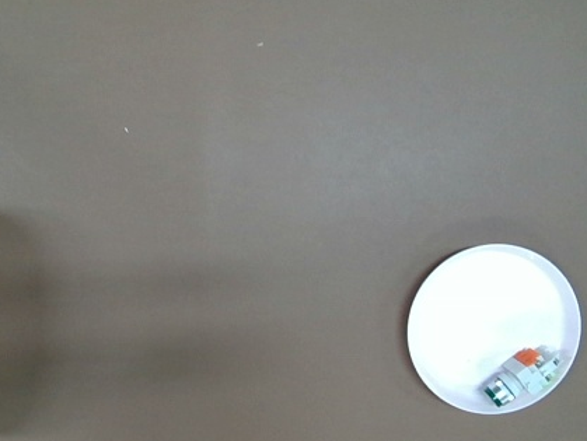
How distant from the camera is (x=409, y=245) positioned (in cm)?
59.4

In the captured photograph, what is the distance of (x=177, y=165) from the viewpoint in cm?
57.9

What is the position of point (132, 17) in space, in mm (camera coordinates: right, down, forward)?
(-169, -212, 574)

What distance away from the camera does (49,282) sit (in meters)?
0.575

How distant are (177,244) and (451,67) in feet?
1.133

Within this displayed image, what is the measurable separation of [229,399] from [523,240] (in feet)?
1.200

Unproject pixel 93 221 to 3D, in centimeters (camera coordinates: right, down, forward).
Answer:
(-21.7, 0.2, 57.6)

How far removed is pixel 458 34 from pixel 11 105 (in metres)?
0.478

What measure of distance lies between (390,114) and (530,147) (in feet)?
0.506

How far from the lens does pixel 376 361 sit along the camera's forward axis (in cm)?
59.4

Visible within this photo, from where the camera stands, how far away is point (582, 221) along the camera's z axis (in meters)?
0.602

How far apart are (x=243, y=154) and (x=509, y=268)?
1.019 ft

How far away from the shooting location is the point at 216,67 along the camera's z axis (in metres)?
0.579

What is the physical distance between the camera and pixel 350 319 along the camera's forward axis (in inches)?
23.31

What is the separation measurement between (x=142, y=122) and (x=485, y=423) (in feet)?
1.647

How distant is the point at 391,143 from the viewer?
0.590m

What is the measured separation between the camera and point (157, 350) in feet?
1.911

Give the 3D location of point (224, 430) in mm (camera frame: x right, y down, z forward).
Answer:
(-77, 236, 588)
